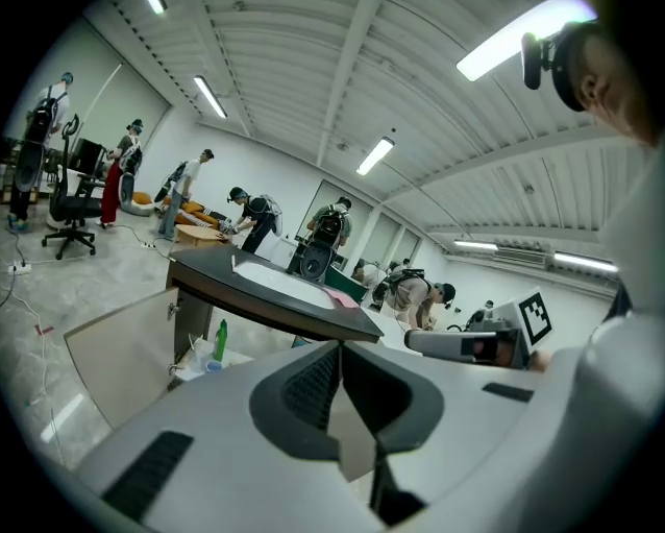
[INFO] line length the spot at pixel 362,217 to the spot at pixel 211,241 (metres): 3.59
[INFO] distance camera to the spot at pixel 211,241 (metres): 1.87
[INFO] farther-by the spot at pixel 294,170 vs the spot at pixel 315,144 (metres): 0.67
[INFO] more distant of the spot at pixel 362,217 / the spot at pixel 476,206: spot at pixel 362,217
